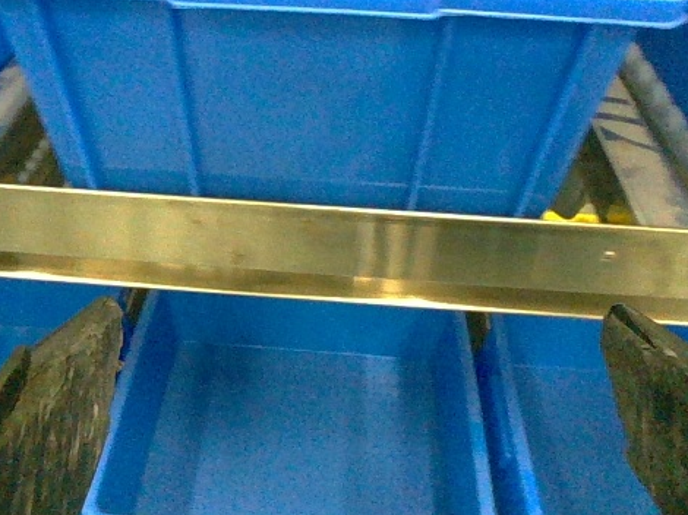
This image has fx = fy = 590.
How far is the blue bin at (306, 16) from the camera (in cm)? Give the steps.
Actual size: about 31.6 cm
Opposite edges: (6, 23), (677, 23)
Size in pixels = 677 - 6 = 671 px
Depth = focal length * actual size / size in pixels = 590 * 31.6 / 671 = 27.8 cm
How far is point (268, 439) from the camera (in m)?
0.790
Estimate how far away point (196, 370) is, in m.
0.850
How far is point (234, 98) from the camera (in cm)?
31.3
